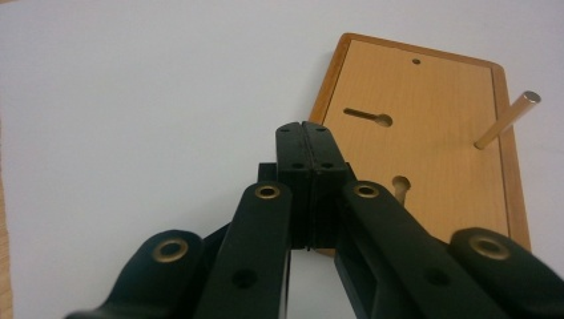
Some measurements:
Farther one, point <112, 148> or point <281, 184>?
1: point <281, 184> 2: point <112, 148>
2: point <112, 148>
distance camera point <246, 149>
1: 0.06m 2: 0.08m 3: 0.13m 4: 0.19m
4: 0.19m
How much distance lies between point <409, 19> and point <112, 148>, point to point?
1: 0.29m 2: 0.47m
1: 0.29m
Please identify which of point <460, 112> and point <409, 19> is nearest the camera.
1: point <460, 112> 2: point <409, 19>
1: point <460, 112>
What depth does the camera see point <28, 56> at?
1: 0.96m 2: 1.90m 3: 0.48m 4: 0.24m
4: 0.24m
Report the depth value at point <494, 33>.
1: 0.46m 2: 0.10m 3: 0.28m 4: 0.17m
3: 0.28m
